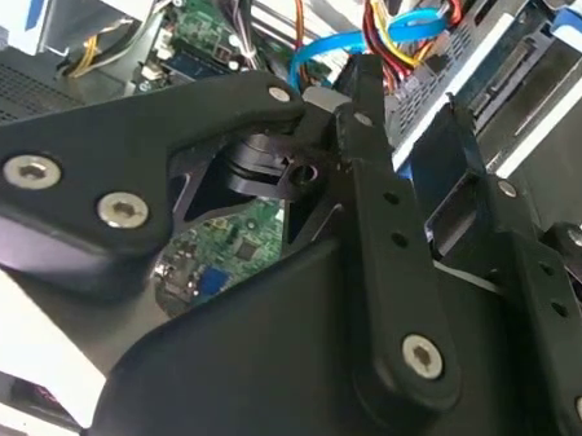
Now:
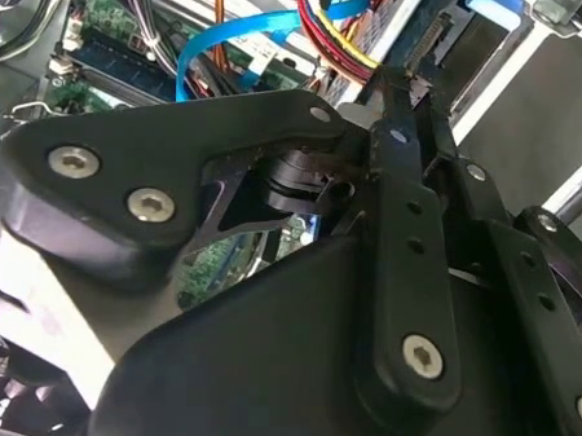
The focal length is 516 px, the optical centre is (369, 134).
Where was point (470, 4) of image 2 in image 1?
[554, 32]
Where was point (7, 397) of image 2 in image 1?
hidden
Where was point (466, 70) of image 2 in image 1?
[543, 87]
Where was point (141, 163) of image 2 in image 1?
on the gripper
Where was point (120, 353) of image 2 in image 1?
on the gripper
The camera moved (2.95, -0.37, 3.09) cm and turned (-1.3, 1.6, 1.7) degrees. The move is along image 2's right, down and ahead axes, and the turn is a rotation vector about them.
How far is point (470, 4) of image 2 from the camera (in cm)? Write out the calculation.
In image 1: (554, 32)
Lens distortion: small
Corrected for the turn = (554, 32) rotated by (1.3, -1.6, -1.7) degrees = (535, 16)
Shift in x = 535 - 470 = 65 px
Pixels from centre = 535 - 369 = 166 px
Depth = (focal length × move right - pixels from centre × move ahead) / shift = (516 × 2.95 - 166 × 3.09) / 65 = (1522.2 - 512.94) / 65 = 1009.26 / 65 = 15.5 cm
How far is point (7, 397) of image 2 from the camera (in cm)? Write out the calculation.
In image 1: hidden, so can't triangulate
Depth ≈ 31.3 cm
